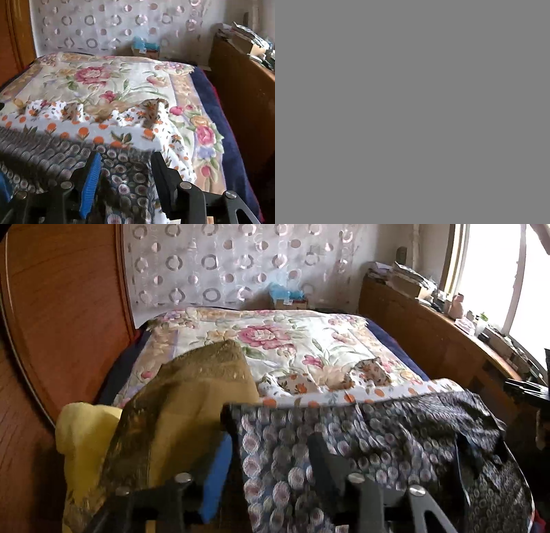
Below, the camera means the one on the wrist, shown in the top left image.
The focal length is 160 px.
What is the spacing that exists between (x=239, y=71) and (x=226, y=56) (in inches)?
10.87

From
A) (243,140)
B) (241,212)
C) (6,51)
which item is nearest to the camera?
(241,212)

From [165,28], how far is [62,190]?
6.318ft

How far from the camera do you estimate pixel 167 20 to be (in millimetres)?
1599

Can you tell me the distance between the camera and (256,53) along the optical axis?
115.7 centimetres

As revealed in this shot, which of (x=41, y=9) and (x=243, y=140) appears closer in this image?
(x=243, y=140)

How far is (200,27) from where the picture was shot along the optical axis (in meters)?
1.617

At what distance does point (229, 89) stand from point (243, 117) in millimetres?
344

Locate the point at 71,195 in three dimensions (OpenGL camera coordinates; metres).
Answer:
(-0.034, -0.044, -0.070)

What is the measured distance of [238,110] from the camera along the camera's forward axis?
1.180 meters

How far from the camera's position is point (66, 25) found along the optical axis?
1.599 m

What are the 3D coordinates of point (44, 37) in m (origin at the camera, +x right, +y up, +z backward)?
(-1.212, 1.007, -1.647)

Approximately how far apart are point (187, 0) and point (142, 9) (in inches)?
21.87

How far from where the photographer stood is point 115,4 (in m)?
1.485

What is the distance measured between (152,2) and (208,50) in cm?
90.0

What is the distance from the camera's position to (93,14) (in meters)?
1.548

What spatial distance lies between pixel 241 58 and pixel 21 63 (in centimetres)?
192.9

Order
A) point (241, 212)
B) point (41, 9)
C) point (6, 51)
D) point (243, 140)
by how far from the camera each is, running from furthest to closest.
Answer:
point (41, 9) → point (243, 140) → point (6, 51) → point (241, 212)

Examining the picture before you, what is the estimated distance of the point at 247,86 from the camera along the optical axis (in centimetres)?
105.9

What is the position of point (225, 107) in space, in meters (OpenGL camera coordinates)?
(0.865, 0.045, -1.372)

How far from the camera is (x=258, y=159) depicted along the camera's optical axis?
89.0cm

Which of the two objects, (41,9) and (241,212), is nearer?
(241,212)

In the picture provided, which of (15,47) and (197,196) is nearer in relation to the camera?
(197,196)
